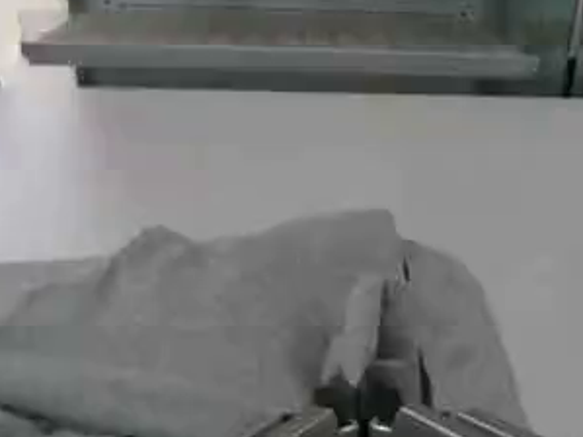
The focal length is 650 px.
I need to know which is nearer the camera, the spot at pixel (426, 258) or the shirt @ (199, 328). Reply in plain English.
Of the spot at pixel (426, 258) and the shirt @ (199, 328), the camera is closer to the shirt @ (199, 328).
How far is the spot at pixel (51, 430) from me, looking through this camera? Round it. Reply in plain English.
Measured from the camera, the spot at pixel (51, 430) is 21 cm away.
Estimate how far from the lens the spot at pixel (129, 2) is. Round it. Reply in plain English.
The spot at pixel (129, 2) has a depth from the camera of 149 cm.
